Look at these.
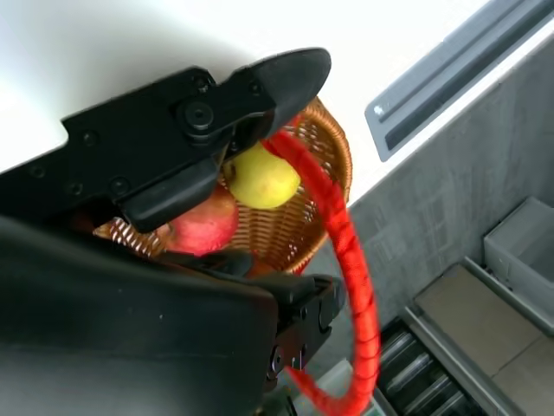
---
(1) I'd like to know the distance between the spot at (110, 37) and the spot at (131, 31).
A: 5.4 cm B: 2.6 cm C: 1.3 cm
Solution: C: 1.3 cm
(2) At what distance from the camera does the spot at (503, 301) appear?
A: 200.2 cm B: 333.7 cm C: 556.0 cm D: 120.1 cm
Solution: A: 200.2 cm
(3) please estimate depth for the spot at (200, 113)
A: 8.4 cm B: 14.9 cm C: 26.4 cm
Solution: A: 8.4 cm
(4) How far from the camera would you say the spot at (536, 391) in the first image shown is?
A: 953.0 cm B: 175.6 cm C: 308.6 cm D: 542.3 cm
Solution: B: 175.6 cm
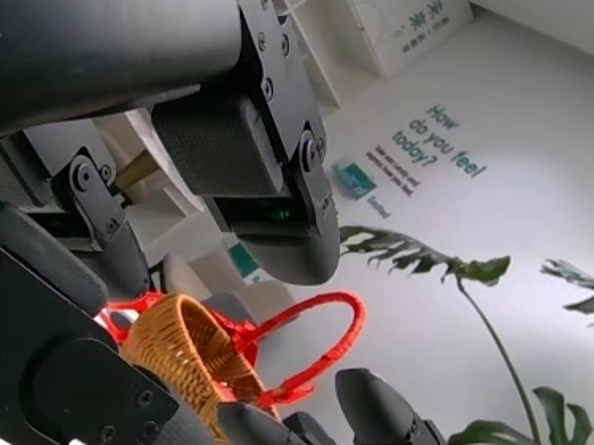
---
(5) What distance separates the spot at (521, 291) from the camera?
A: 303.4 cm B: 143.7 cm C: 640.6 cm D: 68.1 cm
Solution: A: 303.4 cm
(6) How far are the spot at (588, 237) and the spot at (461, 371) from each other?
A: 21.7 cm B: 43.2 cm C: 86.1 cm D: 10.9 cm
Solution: C: 86.1 cm
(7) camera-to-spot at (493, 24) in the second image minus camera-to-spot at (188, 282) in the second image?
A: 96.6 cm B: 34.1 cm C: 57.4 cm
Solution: A: 96.6 cm
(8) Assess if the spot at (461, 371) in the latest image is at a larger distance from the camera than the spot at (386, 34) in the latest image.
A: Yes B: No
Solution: B: No
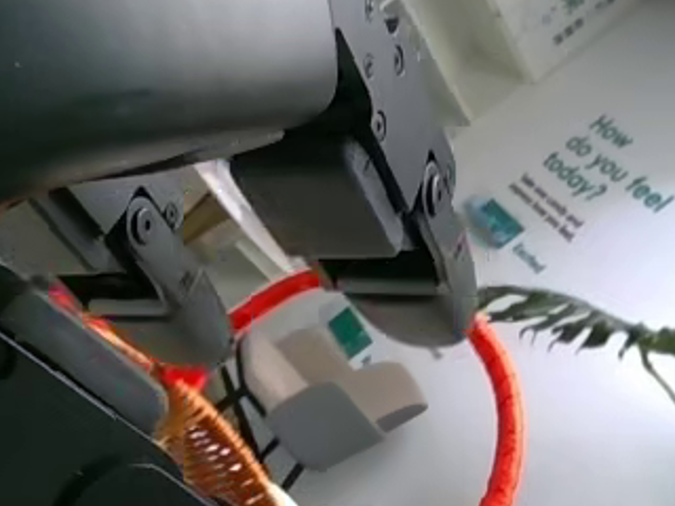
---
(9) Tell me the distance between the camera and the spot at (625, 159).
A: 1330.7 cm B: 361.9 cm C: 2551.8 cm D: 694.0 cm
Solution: B: 361.9 cm
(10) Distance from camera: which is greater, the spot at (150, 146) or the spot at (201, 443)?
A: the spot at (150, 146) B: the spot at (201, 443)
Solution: B: the spot at (201, 443)
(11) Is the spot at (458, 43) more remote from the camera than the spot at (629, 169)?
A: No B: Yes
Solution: B: Yes
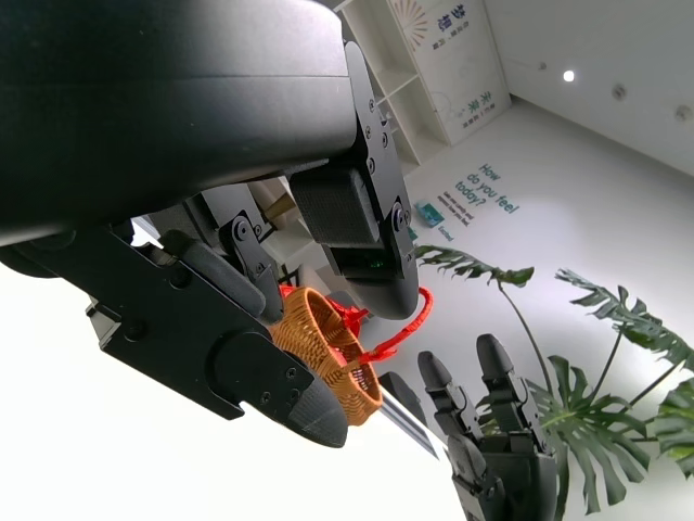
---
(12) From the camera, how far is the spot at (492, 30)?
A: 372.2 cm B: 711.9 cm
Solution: A: 372.2 cm
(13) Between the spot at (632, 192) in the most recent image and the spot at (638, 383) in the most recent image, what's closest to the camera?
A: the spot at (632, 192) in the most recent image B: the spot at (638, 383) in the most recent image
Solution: B: the spot at (638, 383) in the most recent image
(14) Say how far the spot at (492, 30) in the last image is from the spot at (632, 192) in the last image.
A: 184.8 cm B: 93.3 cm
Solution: A: 184.8 cm
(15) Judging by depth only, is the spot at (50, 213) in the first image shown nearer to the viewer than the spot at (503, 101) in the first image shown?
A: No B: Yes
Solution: B: Yes
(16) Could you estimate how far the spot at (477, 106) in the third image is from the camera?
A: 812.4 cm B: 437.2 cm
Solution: B: 437.2 cm
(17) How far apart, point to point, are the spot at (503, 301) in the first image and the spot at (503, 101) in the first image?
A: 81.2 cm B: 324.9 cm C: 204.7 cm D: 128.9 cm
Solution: D: 128.9 cm
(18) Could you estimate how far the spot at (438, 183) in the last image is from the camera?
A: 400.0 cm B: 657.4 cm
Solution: A: 400.0 cm
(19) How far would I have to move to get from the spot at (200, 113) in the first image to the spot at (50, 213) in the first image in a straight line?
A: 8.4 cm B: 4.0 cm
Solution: B: 4.0 cm
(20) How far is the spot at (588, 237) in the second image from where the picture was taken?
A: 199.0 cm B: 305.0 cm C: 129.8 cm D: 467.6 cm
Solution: B: 305.0 cm
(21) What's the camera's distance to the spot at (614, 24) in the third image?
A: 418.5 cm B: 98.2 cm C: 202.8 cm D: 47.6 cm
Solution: A: 418.5 cm
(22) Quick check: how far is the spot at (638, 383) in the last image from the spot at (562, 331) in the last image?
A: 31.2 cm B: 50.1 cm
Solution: B: 50.1 cm
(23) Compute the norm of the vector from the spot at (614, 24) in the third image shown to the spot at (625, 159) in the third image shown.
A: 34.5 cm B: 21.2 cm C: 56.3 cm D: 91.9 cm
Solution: D: 91.9 cm
